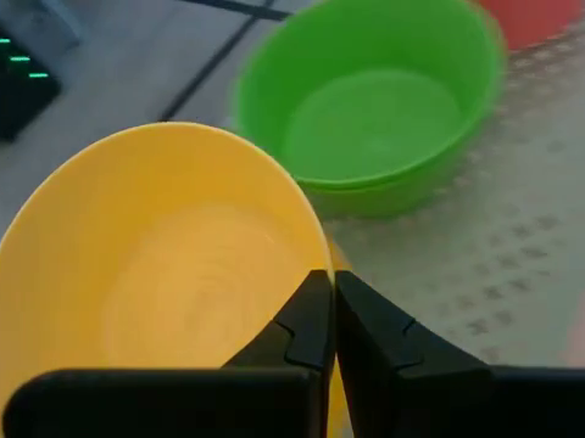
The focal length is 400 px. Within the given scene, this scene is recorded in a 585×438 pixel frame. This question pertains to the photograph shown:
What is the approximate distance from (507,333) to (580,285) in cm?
6.2

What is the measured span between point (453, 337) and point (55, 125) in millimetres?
2384

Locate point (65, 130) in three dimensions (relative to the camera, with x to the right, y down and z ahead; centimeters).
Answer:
(-119.4, -46.4, 207.7)

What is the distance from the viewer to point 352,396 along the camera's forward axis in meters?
0.084

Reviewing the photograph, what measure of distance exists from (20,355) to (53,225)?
42mm

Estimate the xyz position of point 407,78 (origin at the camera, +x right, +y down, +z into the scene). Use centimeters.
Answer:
(6.2, -7.5, 21.0)

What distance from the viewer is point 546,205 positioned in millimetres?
308

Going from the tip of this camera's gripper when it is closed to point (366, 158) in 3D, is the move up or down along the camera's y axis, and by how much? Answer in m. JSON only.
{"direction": "up", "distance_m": 0.051}

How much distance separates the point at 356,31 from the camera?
209 mm

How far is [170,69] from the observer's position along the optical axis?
80.82 inches

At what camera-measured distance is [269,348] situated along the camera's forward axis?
0.064m

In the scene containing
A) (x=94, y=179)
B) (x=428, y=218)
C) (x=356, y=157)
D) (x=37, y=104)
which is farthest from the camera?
(x=37, y=104)

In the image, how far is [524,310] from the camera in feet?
0.912

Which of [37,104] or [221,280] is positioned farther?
[37,104]

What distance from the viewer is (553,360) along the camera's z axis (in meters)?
0.258

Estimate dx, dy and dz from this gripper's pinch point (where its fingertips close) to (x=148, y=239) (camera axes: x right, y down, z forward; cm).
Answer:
(-6.7, -1.2, 4.4)

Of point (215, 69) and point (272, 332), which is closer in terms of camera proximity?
point (272, 332)

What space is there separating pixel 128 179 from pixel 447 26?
157 millimetres

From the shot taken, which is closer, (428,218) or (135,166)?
(135,166)

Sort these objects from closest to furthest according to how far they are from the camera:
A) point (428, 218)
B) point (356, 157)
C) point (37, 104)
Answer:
point (356, 157) < point (428, 218) < point (37, 104)

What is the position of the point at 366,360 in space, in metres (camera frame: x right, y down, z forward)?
(0.014, 0.026, 0.072)

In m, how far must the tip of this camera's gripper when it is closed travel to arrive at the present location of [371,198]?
0.070

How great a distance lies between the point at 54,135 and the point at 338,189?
235.2 centimetres

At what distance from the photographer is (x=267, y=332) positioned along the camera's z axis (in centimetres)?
7.0

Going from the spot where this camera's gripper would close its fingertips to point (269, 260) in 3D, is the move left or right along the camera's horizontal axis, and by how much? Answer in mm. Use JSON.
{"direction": "left", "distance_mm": 19}

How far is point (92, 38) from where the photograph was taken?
2484mm
